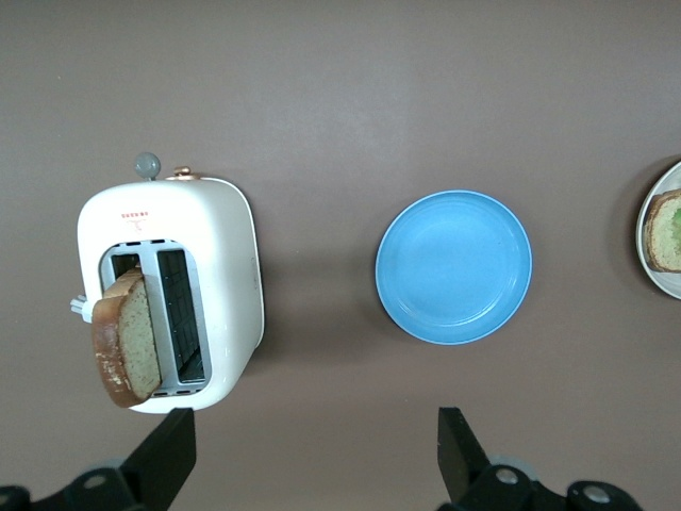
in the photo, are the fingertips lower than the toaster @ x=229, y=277 Yes.
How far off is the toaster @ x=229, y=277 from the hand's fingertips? Around 25.2 cm to the toaster @ x=229, y=277.
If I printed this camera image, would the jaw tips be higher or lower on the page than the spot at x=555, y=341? The jaw tips are lower in the camera image.
